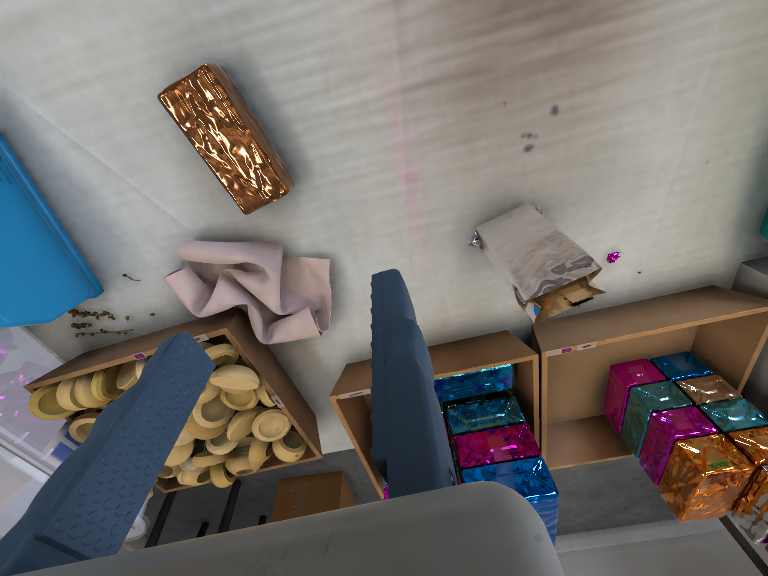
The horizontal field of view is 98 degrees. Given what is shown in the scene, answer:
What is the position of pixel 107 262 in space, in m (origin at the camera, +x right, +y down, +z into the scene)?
(-0.294, -0.027, 0.359)

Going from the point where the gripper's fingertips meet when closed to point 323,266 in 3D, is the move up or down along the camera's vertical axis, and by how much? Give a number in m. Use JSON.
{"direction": "up", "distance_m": 0.026}

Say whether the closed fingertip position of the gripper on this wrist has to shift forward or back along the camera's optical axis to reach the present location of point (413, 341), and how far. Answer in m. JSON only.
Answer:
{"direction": "back", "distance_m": 0.044}

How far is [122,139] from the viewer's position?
29.6cm

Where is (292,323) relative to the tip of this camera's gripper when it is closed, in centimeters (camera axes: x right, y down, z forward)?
(-9.9, 3.6, 23.6)

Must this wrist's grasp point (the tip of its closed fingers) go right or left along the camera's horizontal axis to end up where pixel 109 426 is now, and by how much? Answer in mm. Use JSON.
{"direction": "left", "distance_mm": 83}

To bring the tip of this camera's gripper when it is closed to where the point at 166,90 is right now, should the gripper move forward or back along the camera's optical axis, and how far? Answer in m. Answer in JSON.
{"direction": "forward", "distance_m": 0.114}

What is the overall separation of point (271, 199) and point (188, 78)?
101 mm

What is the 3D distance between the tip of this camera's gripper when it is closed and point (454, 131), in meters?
0.228

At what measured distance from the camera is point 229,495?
1.854 meters

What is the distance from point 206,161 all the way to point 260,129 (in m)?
0.052

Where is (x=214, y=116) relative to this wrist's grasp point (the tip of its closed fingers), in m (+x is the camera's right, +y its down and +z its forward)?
(-0.129, -0.136, 0.123)

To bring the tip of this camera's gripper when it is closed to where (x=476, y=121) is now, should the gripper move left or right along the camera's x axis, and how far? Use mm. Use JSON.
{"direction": "right", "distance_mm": 84}

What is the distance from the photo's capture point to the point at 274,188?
0.291 metres

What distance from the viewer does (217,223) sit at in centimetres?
34.0

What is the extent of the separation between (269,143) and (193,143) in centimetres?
5.9

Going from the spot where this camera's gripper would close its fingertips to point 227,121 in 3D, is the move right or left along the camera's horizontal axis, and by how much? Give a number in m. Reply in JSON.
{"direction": "left", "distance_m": 0.120}

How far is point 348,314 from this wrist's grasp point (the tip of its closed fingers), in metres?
0.275

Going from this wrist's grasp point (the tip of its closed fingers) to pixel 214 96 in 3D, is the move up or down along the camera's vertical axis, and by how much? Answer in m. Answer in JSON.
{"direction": "up", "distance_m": 0.147}

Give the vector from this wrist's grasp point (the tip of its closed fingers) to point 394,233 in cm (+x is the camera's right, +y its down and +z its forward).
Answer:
(1.3, -6.0, 21.6)
